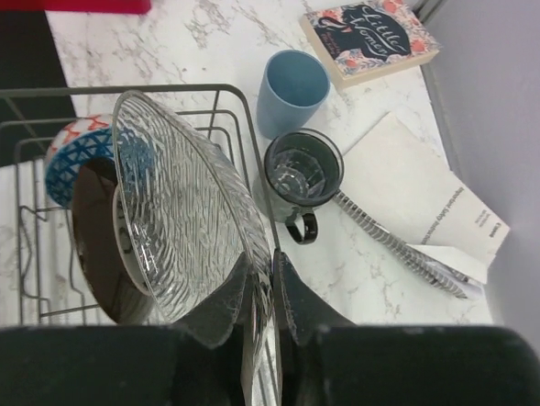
When the blue patterned bowl at (76, 150) and the light blue cup at (293, 88) are compared by distance to the camera, the closer is the blue patterned bowl.
The camera sees the dark red plate at (101, 255) at a depth of 0.273 m.
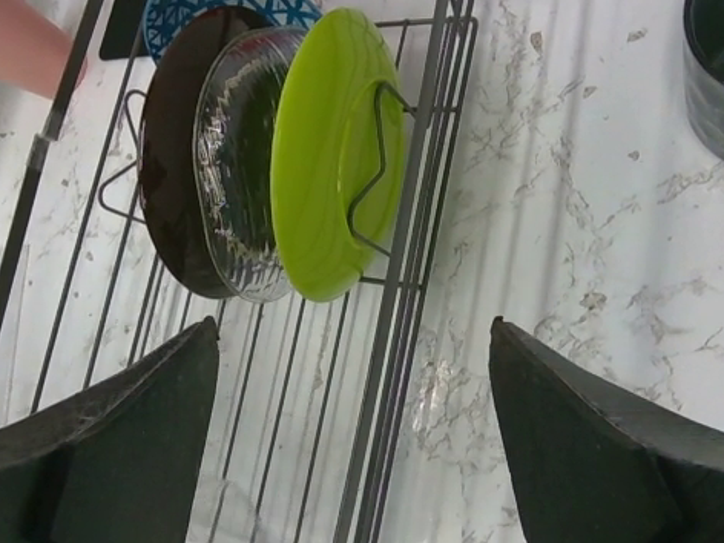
When the spot at pixel (497, 253) and the spot at pixel (407, 16) are compared by distance to the camera, the closer is the spot at pixel (497, 253).
The camera sees the spot at pixel (625, 100) at a depth of 0.330 m.
